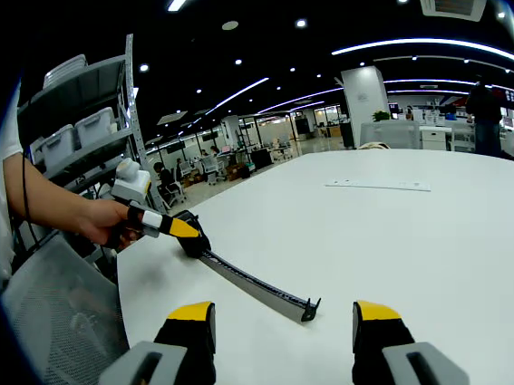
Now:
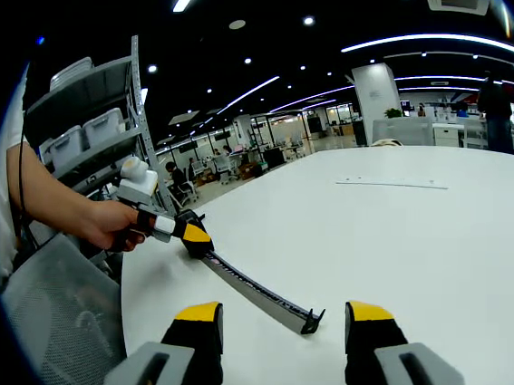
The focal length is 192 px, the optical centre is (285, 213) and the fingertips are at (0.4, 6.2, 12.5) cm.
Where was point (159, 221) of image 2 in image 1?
[146, 216]
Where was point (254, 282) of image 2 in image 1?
[253, 277]
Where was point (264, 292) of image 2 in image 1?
[264, 286]
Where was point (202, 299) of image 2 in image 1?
[198, 297]
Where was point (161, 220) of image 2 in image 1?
[148, 215]
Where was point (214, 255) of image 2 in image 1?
[211, 254]
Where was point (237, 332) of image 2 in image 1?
[235, 326]
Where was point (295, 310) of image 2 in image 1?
[294, 300]
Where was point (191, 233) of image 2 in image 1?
[178, 227]
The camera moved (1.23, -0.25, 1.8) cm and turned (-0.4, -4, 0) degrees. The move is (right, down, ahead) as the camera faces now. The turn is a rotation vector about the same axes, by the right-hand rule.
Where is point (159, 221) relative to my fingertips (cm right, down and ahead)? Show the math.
Same point in image 1: (146, 216)
Lens distortion: too large to triangulate
Estimated depth: about 25.1 cm
Right of the camera: about -19.5 cm
Down from the camera: about 1.2 cm
From the fingertips = (right, down, depth) - fingertips = (-19.5, 1.2, 25.1) - (0.4, 6.2, 12.5) = (-19.9, -5.0, 12.6) cm
Would the fingertips close on that exact spot? no
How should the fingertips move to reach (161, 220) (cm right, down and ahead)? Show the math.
Same point in image 1: (148, 215)
Lens distortion: too large to triangulate
Estimated depth: about 25.4 cm
Right of the camera: about -19.1 cm
Down from the camera: about 1.1 cm
From the fingertips = (right, down, depth) - fingertips = (-19.1, 1.1, 25.4) - (0.4, 6.2, 12.5) = (-19.5, -5.1, 12.9) cm
Would the fingertips close on that exact spot? no
